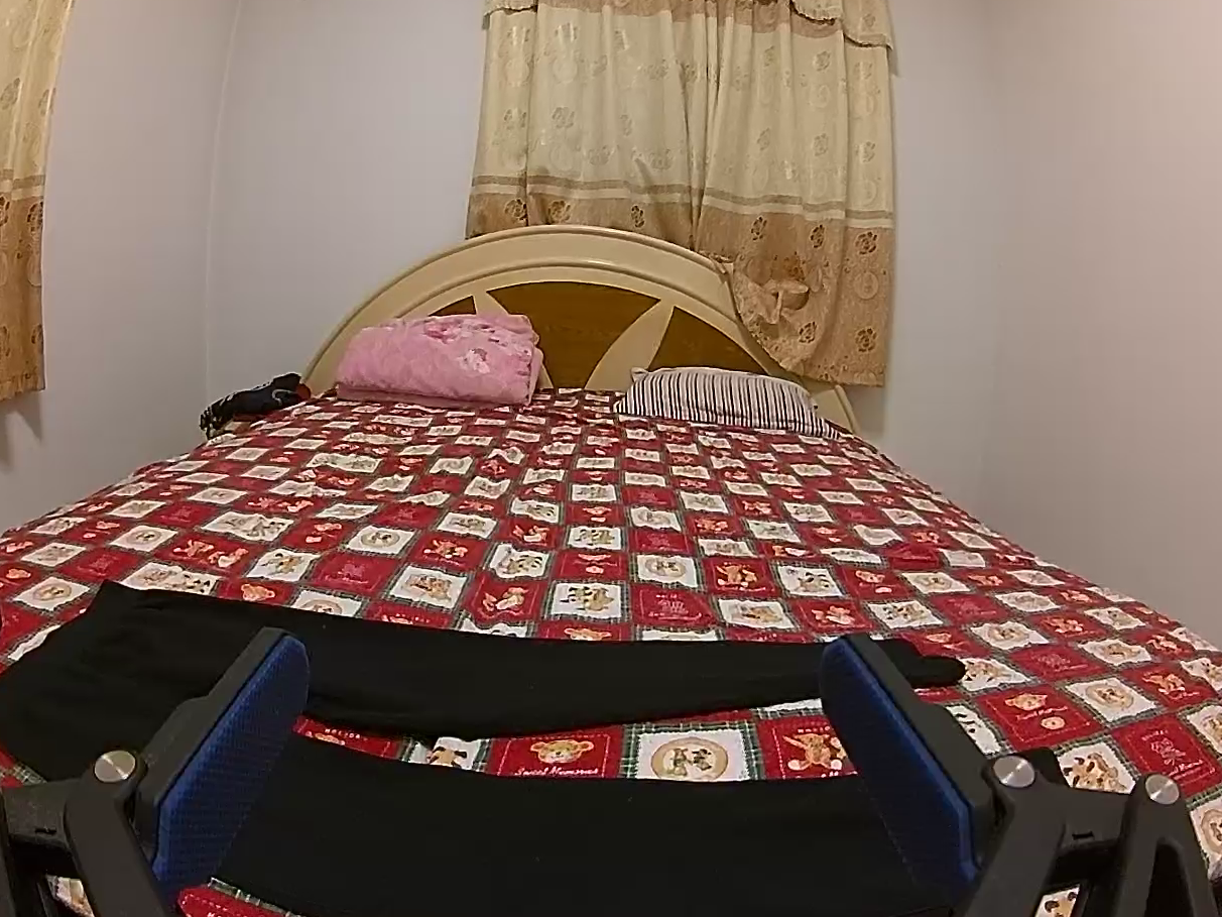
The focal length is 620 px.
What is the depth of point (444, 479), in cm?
106.4
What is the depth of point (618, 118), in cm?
186.8
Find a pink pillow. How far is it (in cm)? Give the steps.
Pixel: (457, 357)
Edges: (342, 359), (541, 359)
Size in pixels = 541 - 342 = 199 px
Actual size ≈ 59.1 cm
Depth = focal length · actual size / size in pixels = 620 · 59.1 / 199 = 184.1 cm
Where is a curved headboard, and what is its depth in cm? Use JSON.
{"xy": [614, 303], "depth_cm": 197.5}
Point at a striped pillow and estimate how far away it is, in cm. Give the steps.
Pixel: (726, 398)
Edges: (631, 387), (816, 408)
Size in pixels = √((816 - 631)² + (408 - 387)²) = 186 px
Actual size ≈ 55.3 cm
Depth = focal length · actual size / size in pixels = 620 · 55.3 / 186 = 184.3 cm
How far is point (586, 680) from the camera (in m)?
0.482
